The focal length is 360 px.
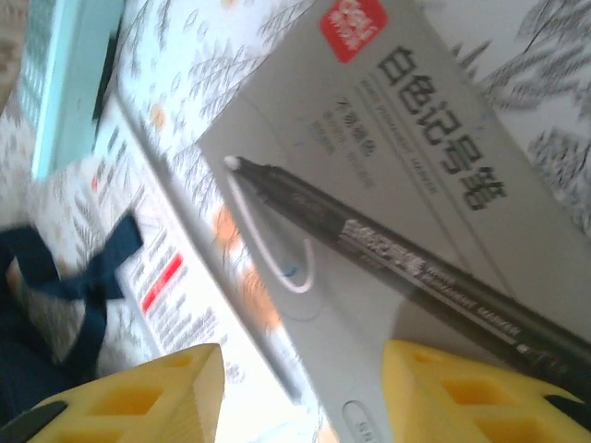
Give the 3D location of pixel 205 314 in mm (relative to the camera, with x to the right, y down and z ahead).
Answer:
(-47, 48, 184)

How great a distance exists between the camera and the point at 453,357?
7.8cm

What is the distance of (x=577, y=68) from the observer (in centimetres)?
9.4

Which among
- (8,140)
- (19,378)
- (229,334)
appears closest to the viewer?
(229,334)

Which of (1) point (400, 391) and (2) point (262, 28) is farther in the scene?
(2) point (262, 28)

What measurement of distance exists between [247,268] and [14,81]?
0.331 m

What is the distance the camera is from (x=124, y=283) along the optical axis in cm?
23.1

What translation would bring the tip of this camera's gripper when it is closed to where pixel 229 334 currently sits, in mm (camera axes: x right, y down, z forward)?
(-35, 20, 82)

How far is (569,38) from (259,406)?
17.9 cm

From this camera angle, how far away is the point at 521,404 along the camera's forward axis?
0.060 meters

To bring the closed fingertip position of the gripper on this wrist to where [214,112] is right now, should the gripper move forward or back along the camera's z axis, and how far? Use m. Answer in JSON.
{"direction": "forward", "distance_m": 0.082}

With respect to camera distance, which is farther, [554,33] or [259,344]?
[259,344]

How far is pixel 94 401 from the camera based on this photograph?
0.064 m

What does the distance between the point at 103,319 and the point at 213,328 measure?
0.431ft

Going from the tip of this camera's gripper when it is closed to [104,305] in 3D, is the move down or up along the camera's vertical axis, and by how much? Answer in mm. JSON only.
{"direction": "down", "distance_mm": 26}

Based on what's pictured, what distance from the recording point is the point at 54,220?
305mm

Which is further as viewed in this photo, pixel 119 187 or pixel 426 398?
pixel 119 187

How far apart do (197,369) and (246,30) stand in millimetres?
143

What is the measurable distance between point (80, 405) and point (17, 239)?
1.080 ft

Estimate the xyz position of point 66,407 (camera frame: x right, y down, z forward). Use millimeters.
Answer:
(-40, 32, 62)

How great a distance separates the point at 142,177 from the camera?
214mm

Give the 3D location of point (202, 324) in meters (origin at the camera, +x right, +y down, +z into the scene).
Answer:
(-0.049, 0.053, 0.185)

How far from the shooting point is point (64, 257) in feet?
0.981

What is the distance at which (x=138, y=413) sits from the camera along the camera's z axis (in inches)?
2.80

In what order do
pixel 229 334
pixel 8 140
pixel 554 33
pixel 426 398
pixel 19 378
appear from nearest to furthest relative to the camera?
pixel 426 398, pixel 554 33, pixel 229 334, pixel 19 378, pixel 8 140

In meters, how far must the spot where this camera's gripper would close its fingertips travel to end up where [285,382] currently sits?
0.083

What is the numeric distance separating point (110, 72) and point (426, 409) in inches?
9.88
